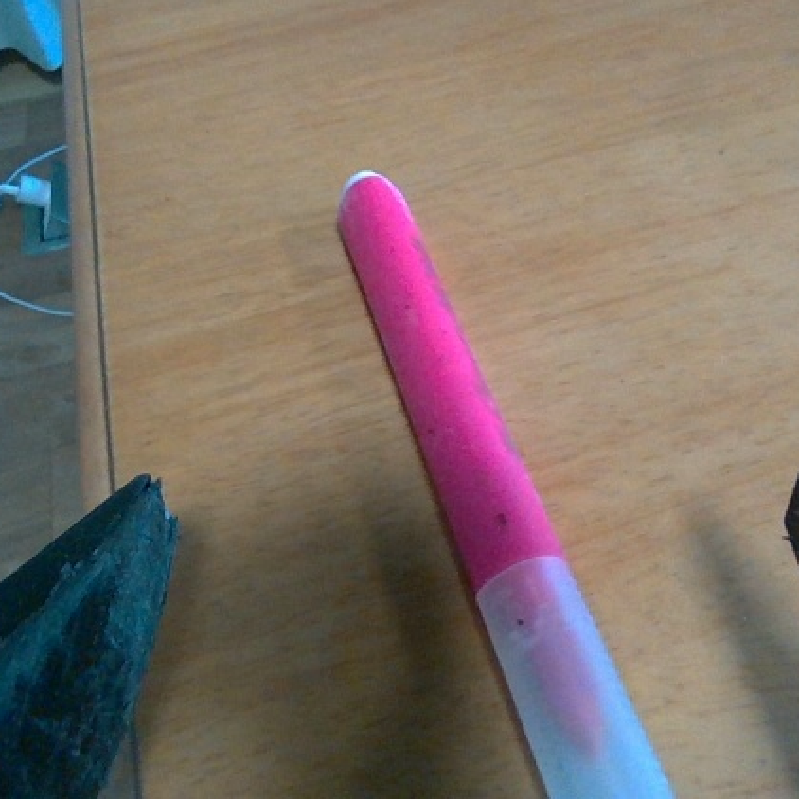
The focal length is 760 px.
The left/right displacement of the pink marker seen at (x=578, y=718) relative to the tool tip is 14 millimetres to the right.
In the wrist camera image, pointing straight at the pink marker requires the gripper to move down.
